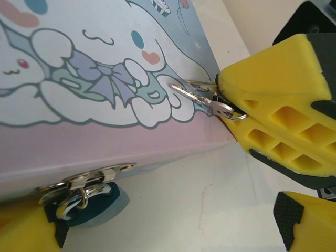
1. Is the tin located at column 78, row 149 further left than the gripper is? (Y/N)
Y
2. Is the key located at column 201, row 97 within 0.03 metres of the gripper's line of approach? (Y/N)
N
